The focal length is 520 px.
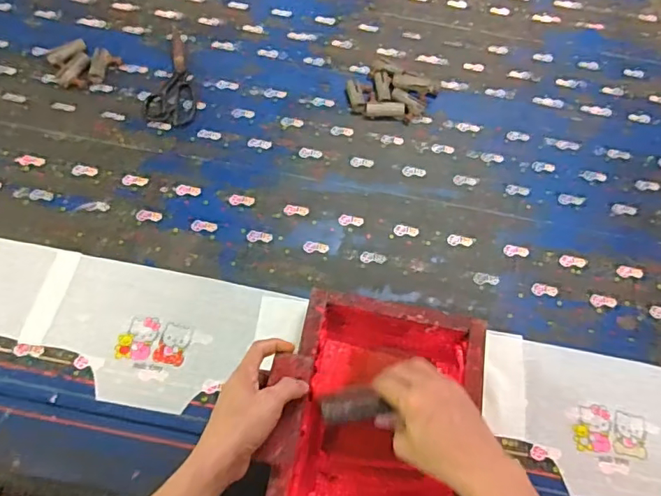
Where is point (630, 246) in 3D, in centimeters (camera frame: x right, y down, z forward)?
(40.9, -0.2, 70.2)

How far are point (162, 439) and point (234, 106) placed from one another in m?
0.484

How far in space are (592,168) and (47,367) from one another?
0.782 meters

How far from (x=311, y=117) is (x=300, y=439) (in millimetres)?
471

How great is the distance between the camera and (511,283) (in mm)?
673

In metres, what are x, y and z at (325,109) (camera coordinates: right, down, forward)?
(-0.007, -0.217, 0.806)

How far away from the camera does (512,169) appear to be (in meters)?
0.762

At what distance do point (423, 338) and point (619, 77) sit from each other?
2.017 feet

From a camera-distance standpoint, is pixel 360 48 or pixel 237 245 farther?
pixel 360 48

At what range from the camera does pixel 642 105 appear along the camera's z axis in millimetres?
840

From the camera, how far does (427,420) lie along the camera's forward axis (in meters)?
0.458

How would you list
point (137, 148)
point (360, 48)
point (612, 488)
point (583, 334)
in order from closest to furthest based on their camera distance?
point (612, 488) < point (583, 334) < point (137, 148) < point (360, 48)

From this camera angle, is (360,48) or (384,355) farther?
(360,48)

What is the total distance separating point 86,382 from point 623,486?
61.1 cm

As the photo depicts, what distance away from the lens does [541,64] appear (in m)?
0.870

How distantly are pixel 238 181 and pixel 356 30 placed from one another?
367 millimetres

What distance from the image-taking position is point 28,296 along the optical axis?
0.622 m

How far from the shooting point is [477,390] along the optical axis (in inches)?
22.45

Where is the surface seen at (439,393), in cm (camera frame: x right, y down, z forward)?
(10.0, 13.3, 47.0)

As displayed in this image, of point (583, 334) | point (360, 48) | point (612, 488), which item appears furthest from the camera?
point (360, 48)

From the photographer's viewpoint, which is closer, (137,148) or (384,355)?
(384,355)

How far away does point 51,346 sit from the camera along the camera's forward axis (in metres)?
0.601

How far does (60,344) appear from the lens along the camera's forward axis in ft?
1.979
